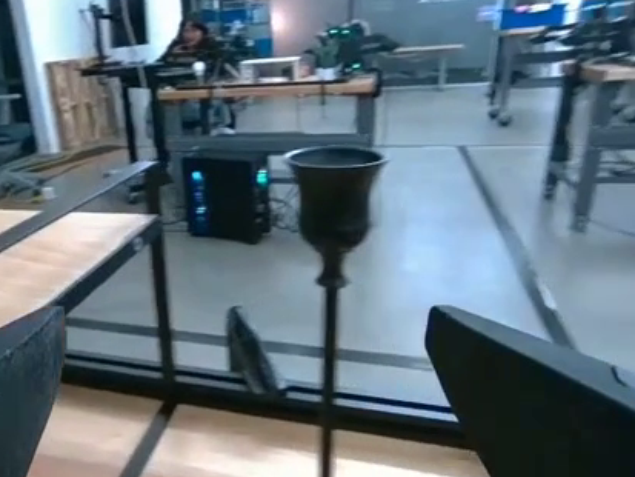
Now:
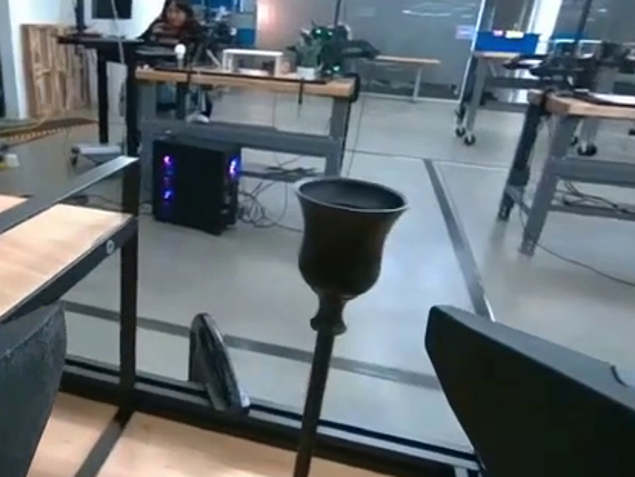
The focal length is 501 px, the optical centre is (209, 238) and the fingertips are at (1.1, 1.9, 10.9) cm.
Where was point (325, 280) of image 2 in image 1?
[321, 237]
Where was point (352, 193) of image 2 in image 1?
[340, 157]
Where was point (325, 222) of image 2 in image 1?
[313, 182]
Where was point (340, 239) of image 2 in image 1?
[329, 197]
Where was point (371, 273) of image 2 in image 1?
[360, 224]
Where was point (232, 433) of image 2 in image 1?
[275, 416]
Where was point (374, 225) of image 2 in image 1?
[357, 178]
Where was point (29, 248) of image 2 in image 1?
[59, 250]
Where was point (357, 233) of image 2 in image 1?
[341, 185]
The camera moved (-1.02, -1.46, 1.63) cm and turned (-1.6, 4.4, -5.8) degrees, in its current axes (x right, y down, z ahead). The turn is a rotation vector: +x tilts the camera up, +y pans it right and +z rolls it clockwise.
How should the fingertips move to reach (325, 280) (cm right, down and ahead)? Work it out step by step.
In image 1: (321, 237)
Lens distortion: small
Without the rotation = (321, 237) rotated by (1.6, -4.4, 5.8) degrees = (282, 232)
Parallax in y = 232 - 280 = -48 px
Pixels from centre = 232 - 238 = -6 px
Depth = (focal length * move down - pixels from centre * move ahead) / parallax = (501 * (-1.46) - (-6) * 1.63) / (-48) = (-731.46 - (-9.78)) / (-48) = -721.68 / (-48) = 15.0 cm
Right of the camera = (x - centre x) * depth / focal length = (325 - 209) * 15.0 / 501 = 3.5 cm
Down from the camera = (y - centre y) * depth / focal length = (280 - 238) * 15.0 / 501 = 1.3 cm
From the fingertips = (right, down, depth) - fingertips = (3.5, 1.3, 15.0) - (1.1, 1.9, 10.9) = (2.4, -0.6, 4.1) cm
Between the fingers? no
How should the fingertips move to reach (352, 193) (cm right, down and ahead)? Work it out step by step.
In image 1: (340, 157)
Lens distortion: small
Without the rotation = (340, 157) rotated by (1.6, -4.4, 5.8) degrees = (308, 156)
Parallax in x = 308 - 352 = -44 px
Pixels from centre = 308 - 209 = 99 px
Depth = (focal length * move right - pixels from centre * move ahead) / parallax = (501 * (-1.02) - 99 * 1.63) / (-44) = (-511.02 - 161.37) / (-44) = -672.39 / (-44) = 15.3 cm
Right of the camera = (x - centre x) * depth / focal length = (352 - 209) * 15.3 / 501 = 4.4 cm
Down from the camera = (y - centre y) * depth / focal length = (193 - 238) * 15.3 / 501 = -1.4 cm
From the fingertips = (right, down, depth) - fingertips = (4.4, -1.4, 15.3) - (1.1, 1.9, 10.9) = (3.3, -3.3, 4.4) cm
Between the fingers? no
